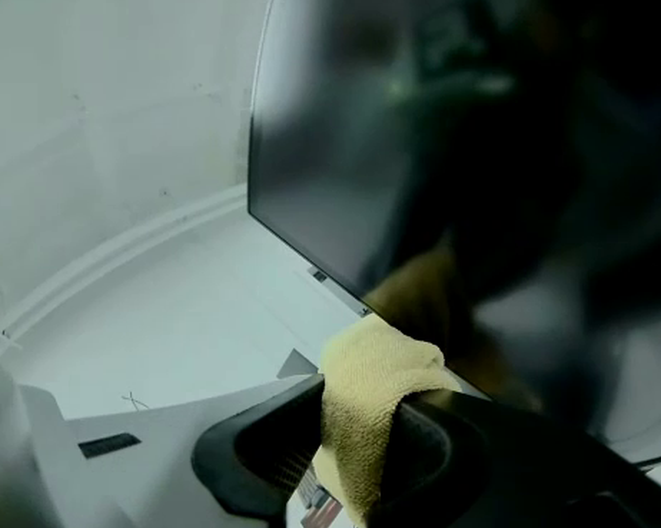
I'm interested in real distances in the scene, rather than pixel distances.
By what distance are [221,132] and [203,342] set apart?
7.369 feet

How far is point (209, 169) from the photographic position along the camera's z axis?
7.884 ft

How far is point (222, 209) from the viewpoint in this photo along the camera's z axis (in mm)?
2124

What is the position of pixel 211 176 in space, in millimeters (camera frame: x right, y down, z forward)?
(-1518, -1092, 2482)

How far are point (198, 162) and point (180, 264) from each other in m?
1.203

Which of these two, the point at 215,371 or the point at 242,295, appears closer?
the point at 215,371

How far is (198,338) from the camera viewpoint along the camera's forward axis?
161.2 cm

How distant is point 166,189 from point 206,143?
2.231 ft

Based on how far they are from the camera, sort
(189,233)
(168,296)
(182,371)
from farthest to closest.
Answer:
(189,233) > (168,296) > (182,371)

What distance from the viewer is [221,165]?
98.03 inches

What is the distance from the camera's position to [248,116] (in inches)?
89.59

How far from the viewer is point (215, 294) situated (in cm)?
189.2

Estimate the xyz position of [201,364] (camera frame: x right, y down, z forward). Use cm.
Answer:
(-103.2, 77.7, 150.2)

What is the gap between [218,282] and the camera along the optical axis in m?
1.970

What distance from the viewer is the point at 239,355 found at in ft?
5.396

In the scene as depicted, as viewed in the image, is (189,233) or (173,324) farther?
(189,233)

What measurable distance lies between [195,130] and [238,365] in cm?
236.4

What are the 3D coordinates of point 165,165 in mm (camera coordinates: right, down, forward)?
(-1763, -1033, 1909)

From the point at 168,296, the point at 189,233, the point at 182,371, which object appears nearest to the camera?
the point at 182,371

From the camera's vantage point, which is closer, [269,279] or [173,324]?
[173,324]

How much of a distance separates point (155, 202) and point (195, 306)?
133.8 cm

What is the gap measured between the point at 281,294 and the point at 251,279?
0.332 m

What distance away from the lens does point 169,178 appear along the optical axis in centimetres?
204.0
